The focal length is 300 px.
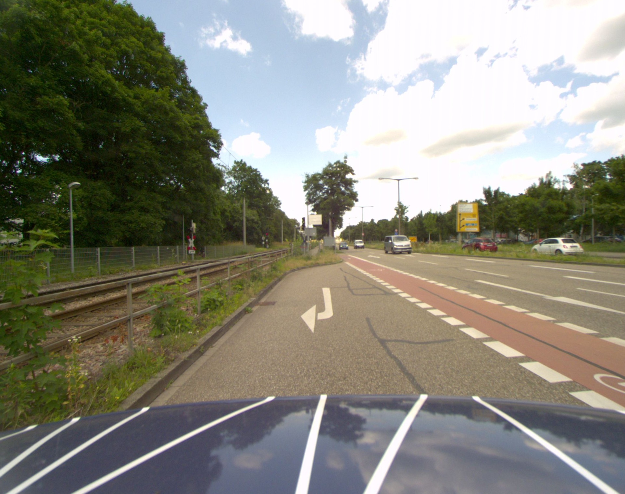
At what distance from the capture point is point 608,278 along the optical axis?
9881 millimetres

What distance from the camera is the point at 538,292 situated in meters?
8.23

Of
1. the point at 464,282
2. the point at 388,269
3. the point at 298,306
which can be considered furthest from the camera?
the point at 388,269

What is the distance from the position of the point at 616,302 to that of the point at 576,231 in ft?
220

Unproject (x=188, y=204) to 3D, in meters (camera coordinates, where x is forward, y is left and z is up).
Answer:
(27.00, 10.97, 3.80)

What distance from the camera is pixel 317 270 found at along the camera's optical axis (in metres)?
16.6

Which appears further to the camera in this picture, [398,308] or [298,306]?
[298,306]

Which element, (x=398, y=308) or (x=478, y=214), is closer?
(x=398, y=308)

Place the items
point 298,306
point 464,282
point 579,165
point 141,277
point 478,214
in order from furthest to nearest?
1. point 579,165
2. point 478,214
3. point 141,277
4. point 464,282
5. point 298,306

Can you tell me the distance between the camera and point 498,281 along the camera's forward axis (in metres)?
10.4

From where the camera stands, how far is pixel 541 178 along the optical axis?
137 feet

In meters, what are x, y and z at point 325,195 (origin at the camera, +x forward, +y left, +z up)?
(39.97, -1.87, 6.92)

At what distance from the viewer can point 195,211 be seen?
27288 millimetres

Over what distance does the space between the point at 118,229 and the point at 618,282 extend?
83.1 feet

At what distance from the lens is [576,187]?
48892mm

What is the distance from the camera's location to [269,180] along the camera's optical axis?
66.1 meters

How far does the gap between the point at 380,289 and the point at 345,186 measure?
32368mm

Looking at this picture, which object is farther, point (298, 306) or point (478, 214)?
point (478, 214)

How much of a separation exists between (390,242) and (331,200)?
11.1 metres

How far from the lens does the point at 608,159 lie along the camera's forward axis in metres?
54.4

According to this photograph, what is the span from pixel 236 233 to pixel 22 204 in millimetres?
42269

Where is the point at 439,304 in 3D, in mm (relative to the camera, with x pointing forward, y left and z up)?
(7343, -3235, -1440)

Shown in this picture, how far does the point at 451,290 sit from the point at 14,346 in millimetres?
9338
